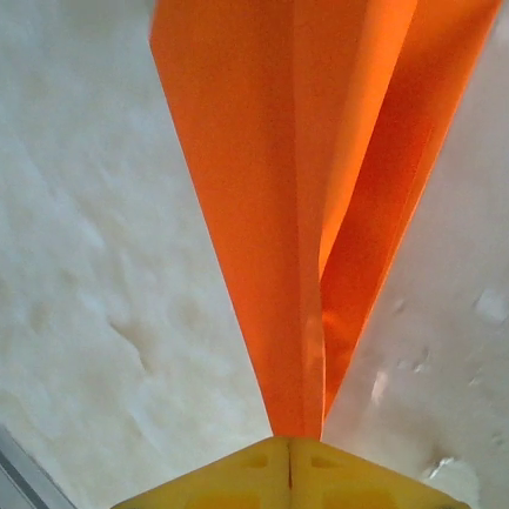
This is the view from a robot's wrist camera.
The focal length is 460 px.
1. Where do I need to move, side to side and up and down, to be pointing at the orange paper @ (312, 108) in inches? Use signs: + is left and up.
-0.2, +2.5
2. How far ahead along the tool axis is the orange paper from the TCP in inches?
2.0
